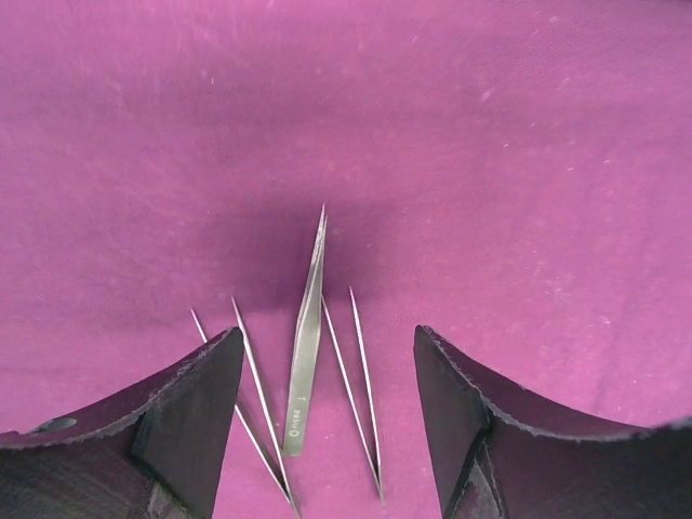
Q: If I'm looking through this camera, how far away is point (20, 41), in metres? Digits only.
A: 0.131
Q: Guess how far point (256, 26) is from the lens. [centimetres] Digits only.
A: 13.8
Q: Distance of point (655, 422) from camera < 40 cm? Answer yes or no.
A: Yes
